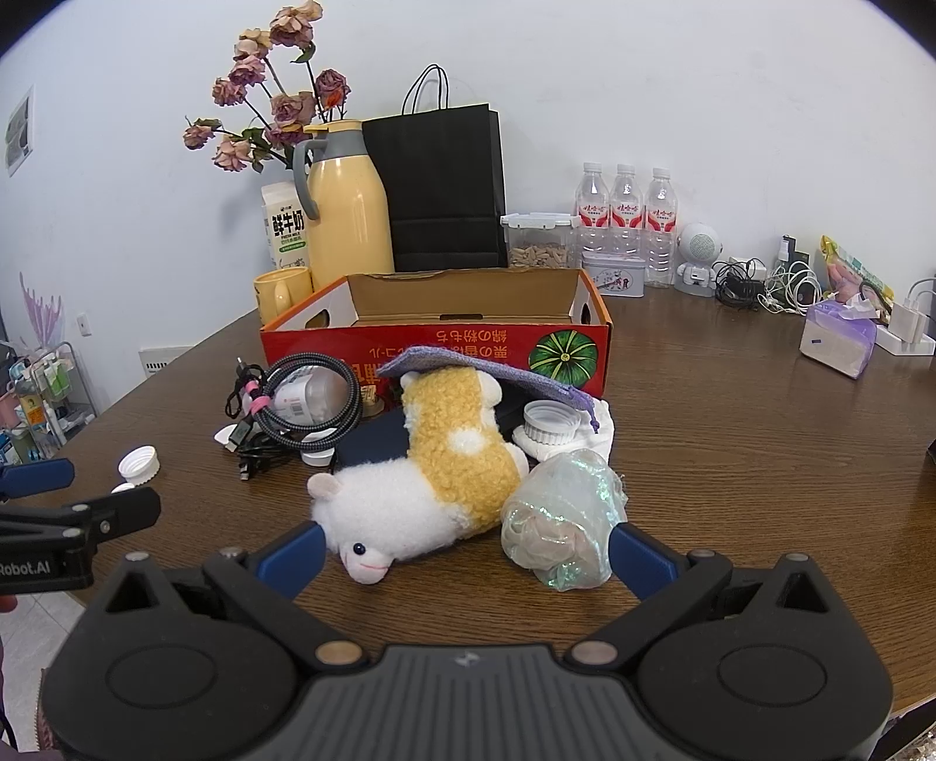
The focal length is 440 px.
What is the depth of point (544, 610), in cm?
20.3
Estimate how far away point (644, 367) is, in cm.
43.5
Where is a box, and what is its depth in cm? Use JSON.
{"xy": [495, 328], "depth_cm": 35.5}
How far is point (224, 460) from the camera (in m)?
0.33
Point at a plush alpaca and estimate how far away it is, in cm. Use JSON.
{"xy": [381, 513], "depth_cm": 21.3}
